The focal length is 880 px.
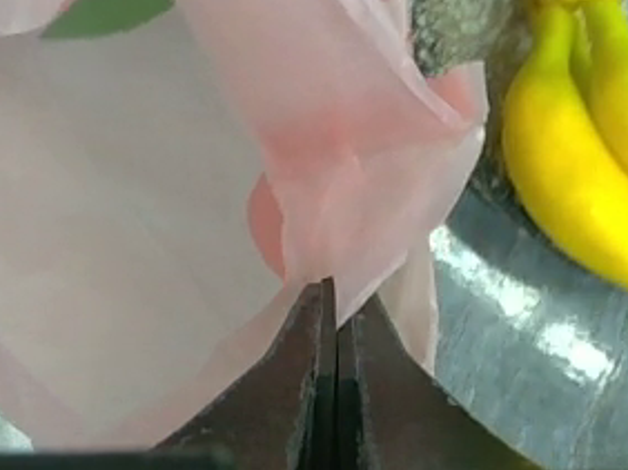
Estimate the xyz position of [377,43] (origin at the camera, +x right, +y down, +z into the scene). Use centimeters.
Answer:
(1.1, -3.3, 14.9)

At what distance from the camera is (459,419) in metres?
0.089

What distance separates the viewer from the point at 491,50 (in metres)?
0.360

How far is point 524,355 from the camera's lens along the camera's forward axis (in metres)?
0.373

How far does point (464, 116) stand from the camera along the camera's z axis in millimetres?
146

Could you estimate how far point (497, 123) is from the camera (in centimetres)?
35.5

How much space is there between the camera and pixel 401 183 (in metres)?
0.148

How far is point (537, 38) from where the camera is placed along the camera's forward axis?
0.330 m

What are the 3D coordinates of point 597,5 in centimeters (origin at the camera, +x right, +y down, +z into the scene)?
(10.5, -8.5, 31.6)

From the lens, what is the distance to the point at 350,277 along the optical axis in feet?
0.461

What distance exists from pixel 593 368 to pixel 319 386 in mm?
308

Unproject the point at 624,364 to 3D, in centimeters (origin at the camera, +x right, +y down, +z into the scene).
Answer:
(13.8, 5.7, 38.4)

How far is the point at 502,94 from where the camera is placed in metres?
0.359
